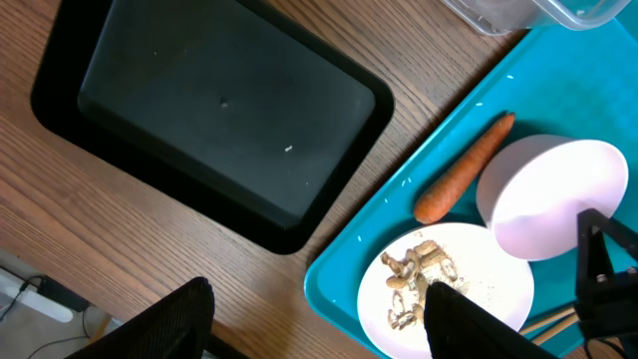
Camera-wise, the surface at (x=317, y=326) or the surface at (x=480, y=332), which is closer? The surface at (x=480, y=332)
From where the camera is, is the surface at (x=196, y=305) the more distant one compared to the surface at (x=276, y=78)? No
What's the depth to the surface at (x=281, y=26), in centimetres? 28.5 cm
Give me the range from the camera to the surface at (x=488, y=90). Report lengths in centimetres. 29.7 cm
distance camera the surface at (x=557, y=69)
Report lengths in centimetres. 29.1 cm
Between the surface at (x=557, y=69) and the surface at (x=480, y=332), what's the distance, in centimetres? 32.0 cm
